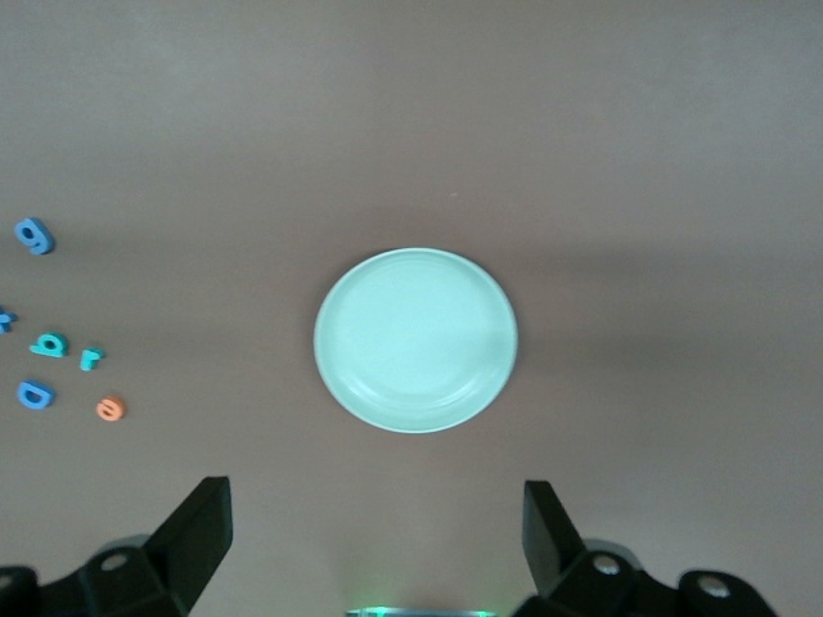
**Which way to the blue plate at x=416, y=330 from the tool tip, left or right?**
right

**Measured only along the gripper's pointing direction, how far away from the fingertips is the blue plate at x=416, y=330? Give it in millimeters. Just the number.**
350

